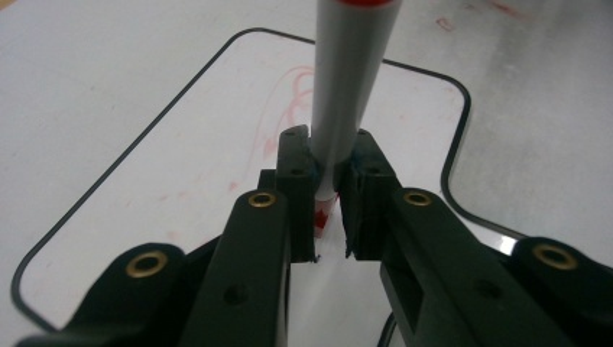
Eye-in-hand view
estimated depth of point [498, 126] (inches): 7
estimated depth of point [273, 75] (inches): 8
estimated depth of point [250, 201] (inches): 3
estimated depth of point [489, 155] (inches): 6
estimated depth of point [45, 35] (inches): 10
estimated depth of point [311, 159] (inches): 4
